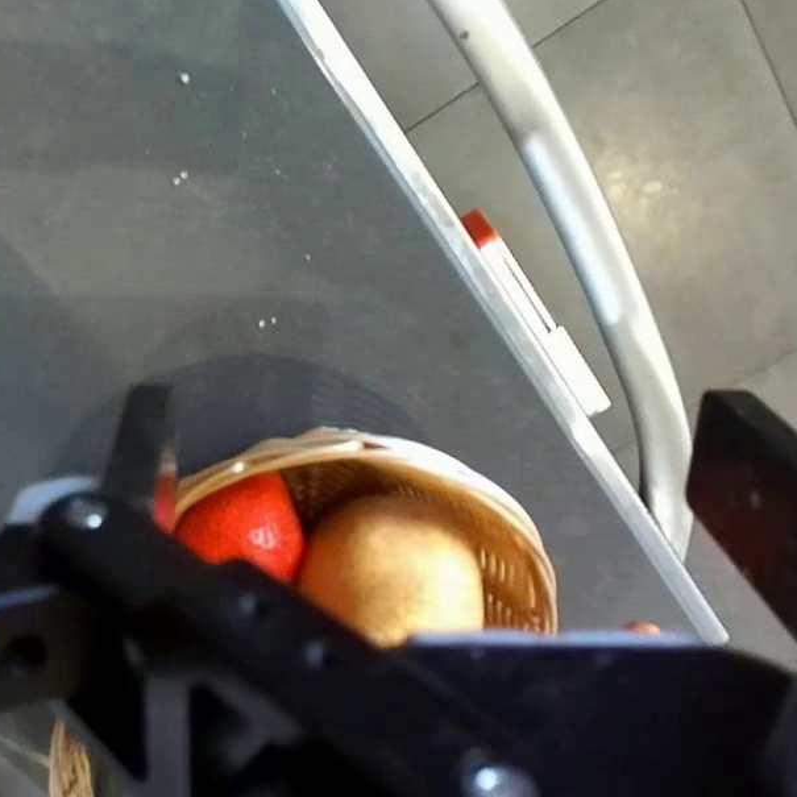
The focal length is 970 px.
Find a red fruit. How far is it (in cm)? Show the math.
Location: (245, 527)
Endpoints: (194, 505), (304, 532)
Span in pixels = √((304 − 194)² + (532 − 505)²) = 113 px
Real span ≈ 3.9 cm
Depth = focal length × real span ÷ span in pixels = 970 × 3.9 ÷ 113 = 33.5 cm
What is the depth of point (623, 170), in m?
1.253
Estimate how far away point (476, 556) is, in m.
0.331
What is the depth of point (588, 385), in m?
0.398
